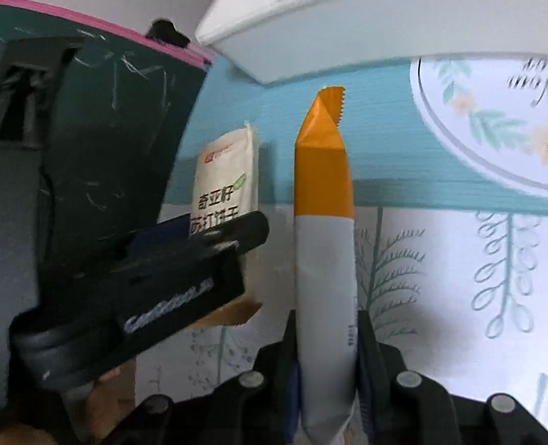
(1) farther from camera: the white bin at pixel (404, 20) or the point at (523, 296)?
Solution: the white bin at pixel (404, 20)
(2) Report the point-to-point distance between the cracker packet at pixel (224, 178) and the white bin at pixel (404, 20). (in centimeters) No need to be exact.
Solution: 17 centimetres
(3) Could you estimate how far the cracker packet at pixel (224, 178) is from the camera (centimeters)? No need to be exact.
Solution: 19 centimetres
(4) Farther one, the point at (287, 233) or the round floral emblem at pixel (537, 116)?
Solution: the point at (287, 233)
(5) is the point at (269, 26) further away than 50 centimetres from cam
Reply YES or NO.
Solution: NO
(6) Check the photo: how much farther is the point at (265, 15) than the point at (340, 154) (centimeters)? No need to be exact.
Solution: 11 centimetres
(7) What is the distance between the camera and the point at (427, 238) (centimeters)? No need to be exact.
Solution: 17 centimetres
